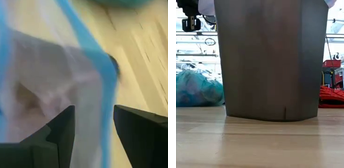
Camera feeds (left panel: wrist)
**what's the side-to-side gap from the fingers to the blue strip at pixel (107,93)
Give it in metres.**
0.064 m right

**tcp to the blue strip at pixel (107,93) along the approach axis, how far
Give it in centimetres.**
27.8 cm

